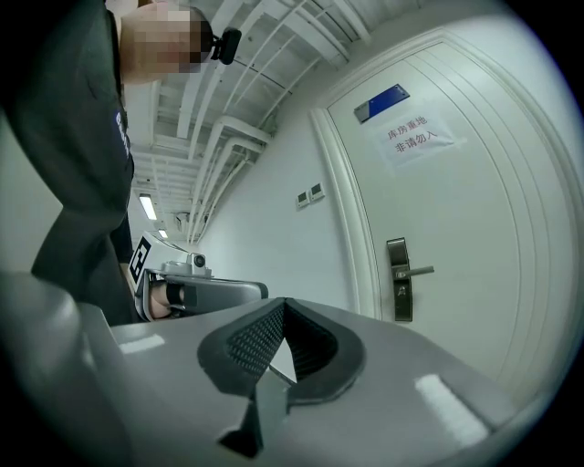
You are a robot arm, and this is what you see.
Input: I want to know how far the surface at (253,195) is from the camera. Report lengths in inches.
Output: 53.7 inches
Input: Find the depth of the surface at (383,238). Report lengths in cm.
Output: 50.7 centimeters
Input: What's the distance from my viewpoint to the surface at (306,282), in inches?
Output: 31.5 inches
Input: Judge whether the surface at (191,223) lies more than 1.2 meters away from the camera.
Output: yes
